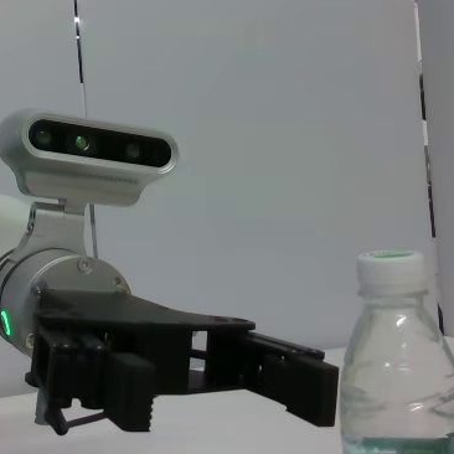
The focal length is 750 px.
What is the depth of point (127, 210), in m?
0.85
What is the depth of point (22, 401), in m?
0.77
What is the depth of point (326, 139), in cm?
89.1
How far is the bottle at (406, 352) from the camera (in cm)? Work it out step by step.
True size ≈ 5.0 cm
Edge pixels: (345, 352), (452, 352)
Apparent size = 452 - 345 = 107 px
Depth = focal length * true size / apparent size = 750 * 5.0 / 107 = 35.0 cm
